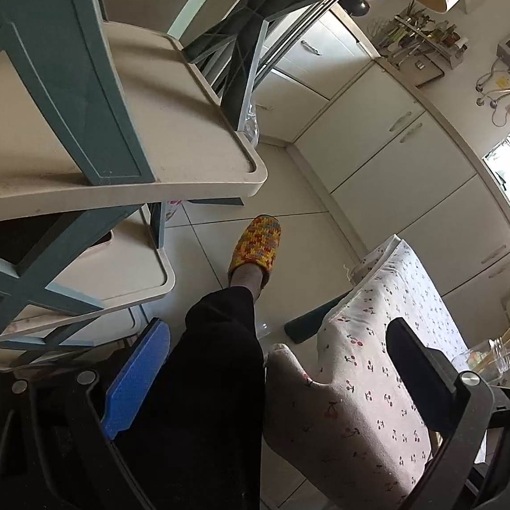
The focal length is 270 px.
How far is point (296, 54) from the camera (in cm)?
89.9
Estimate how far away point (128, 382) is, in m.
0.07
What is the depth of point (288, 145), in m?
1.51
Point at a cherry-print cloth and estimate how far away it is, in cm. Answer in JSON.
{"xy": [348, 425], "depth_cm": 19.1}
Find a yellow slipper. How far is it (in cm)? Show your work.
Position in the image: (256, 246)
Edges: (237, 244), (275, 255)
Span in the image = sqrt((275 - 237)^2 + (255 - 244)^2) = 40 px
Actual span ≈ 11.1 cm
Distance from the camera = focal length * actual span / span in the image = 270 * 11.1 / 40 = 74.9 cm
